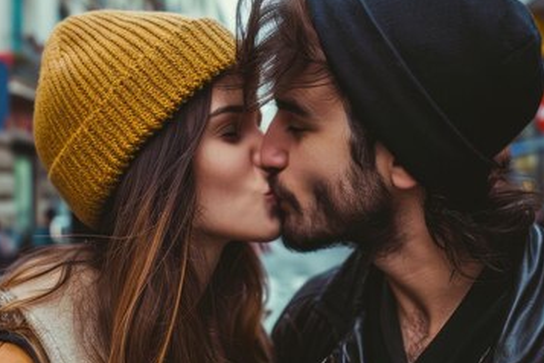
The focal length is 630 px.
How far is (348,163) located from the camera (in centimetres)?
167

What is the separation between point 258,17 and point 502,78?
65cm

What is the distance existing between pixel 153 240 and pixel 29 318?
1.15 ft

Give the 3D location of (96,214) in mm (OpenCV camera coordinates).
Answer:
(-485, 91, 1742)

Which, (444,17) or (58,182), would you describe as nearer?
(444,17)

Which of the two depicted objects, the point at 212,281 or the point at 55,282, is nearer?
the point at 55,282

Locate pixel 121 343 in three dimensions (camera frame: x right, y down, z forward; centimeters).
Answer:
(-35, 37, 144)

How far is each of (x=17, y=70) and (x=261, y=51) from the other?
44.8 ft

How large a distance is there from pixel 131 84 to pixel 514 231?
104 centimetres

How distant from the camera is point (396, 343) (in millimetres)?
1697

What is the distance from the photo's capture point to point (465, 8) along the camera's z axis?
1.47 meters

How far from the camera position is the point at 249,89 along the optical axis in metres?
1.76

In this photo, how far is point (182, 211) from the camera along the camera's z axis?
5.40ft

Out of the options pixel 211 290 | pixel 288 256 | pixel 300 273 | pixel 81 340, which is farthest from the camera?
pixel 288 256

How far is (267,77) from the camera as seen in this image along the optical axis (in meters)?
1.70

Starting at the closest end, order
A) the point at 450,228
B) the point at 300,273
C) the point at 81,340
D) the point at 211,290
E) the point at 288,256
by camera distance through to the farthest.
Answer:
1. the point at 81,340
2. the point at 450,228
3. the point at 211,290
4. the point at 300,273
5. the point at 288,256

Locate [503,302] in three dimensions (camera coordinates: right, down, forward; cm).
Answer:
(55, 29, 150)

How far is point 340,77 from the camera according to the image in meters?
1.60

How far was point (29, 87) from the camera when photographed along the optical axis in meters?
14.3

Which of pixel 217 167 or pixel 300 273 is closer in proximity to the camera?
pixel 217 167

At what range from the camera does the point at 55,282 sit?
154 cm

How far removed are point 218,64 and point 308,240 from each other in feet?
1.77

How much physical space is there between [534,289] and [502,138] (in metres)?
0.38
